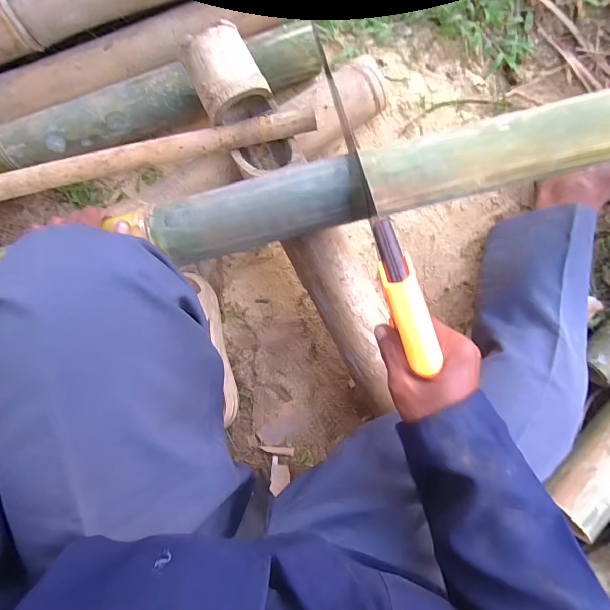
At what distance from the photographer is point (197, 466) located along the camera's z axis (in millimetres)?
272

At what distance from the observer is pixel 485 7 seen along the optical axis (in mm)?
644

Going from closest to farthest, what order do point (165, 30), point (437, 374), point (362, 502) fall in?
point (437, 374), point (362, 502), point (165, 30)

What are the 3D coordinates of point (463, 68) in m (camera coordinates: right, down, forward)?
(0.287, -0.428, 0.659)

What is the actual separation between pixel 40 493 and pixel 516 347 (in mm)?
473

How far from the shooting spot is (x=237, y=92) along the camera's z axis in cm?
45.6

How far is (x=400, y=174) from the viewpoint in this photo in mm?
400

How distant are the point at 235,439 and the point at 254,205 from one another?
423 mm

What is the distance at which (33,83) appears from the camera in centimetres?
53.4

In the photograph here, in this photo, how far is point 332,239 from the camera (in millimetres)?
496

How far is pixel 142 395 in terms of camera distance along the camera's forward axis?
0.740ft

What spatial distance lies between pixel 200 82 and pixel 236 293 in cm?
31.0

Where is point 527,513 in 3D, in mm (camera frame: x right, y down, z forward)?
(158, 148, 258)

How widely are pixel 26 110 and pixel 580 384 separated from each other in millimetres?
842

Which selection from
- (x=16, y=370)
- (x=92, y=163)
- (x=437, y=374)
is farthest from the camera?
(x=92, y=163)

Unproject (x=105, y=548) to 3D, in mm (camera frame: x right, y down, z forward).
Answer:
(-114, 140, 209)

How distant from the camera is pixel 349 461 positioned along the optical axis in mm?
419

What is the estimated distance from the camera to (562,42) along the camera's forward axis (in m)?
0.657

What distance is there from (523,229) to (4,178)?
76.1cm

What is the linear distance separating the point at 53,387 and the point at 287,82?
55.7cm

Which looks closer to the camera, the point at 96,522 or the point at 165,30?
the point at 96,522

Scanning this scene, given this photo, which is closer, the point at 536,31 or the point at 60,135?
the point at 60,135
